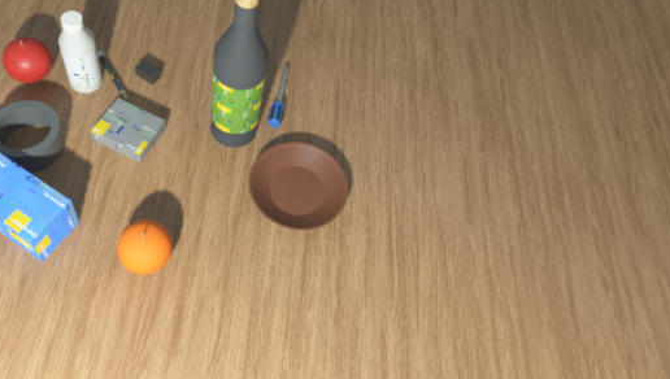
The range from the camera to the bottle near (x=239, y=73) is 773 millimeters.
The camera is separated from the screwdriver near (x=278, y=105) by 964 millimeters.
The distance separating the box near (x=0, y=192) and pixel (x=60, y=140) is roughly 131 millimeters.
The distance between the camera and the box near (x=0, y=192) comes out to 744 millimeters.
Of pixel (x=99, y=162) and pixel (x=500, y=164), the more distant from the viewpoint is pixel (x=500, y=164).
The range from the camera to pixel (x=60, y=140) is 844 millimeters.
